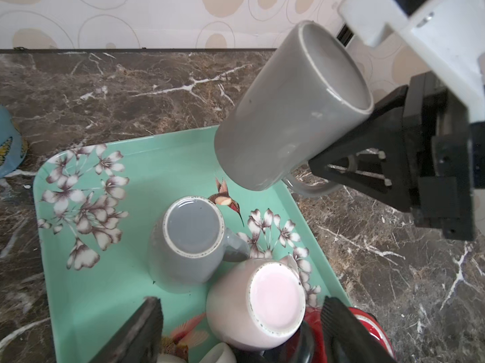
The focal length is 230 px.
> To get the small grey mug at (192,235) over to the tall grey mug at (289,106), would it have to go right or left in the image?
[A] left [B] right
[B] right
> Pick left or right: which side of the pink mug at (264,301) is the hand on in the photo?
[A] left [B] right
[A] left
> which way does the pink mug at (264,301) move in the image to get to the tall grey mug at (289,106), up or down?
[A] down [B] up
[B] up
